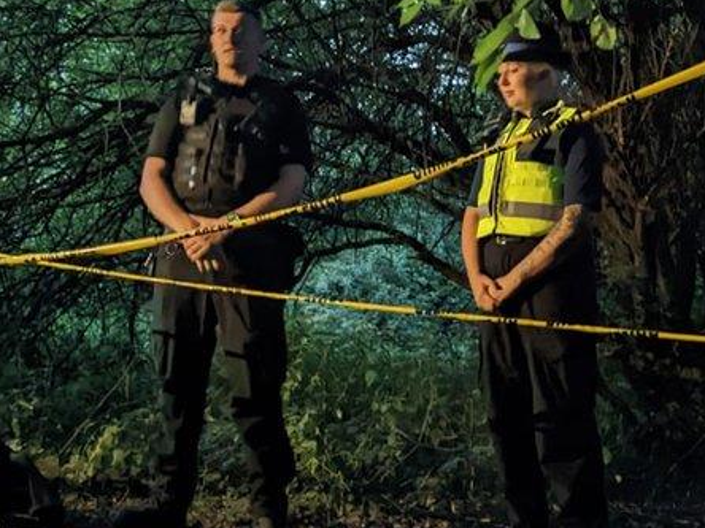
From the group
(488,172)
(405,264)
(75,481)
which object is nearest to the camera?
(488,172)

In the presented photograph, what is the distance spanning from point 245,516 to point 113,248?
1699 millimetres

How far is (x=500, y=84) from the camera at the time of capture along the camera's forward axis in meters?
6.18

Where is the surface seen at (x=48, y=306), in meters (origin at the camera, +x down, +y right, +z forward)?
(0.25, -1.78, 9.78)

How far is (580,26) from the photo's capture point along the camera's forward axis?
8379 millimetres

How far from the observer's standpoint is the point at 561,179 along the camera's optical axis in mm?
5998

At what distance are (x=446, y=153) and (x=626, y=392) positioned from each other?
1.69 metres

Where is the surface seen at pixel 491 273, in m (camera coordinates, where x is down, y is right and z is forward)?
(0.04, 0.52, 6.13)

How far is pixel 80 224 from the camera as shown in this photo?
9778mm

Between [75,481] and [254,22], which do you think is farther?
[75,481]

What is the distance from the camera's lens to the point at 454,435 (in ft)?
28.8

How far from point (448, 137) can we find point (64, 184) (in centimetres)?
221

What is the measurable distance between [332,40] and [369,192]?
3.30 metres

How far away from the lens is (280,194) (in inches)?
266

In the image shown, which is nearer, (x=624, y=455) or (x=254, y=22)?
(x=254, y=22)

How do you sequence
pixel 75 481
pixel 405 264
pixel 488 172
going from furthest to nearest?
pixel 405 264, pixel 75 481, pixel 488 172

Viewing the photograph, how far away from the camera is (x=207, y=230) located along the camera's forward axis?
6.60 metres

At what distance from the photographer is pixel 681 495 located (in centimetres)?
863

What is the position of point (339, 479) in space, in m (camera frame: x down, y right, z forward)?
(1.06, -0.07, 8.06)

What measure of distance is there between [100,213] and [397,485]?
2.61 metres

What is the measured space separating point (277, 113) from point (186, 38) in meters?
2.53

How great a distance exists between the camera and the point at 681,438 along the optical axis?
29.0 ft

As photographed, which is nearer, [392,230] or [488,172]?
[488,172]
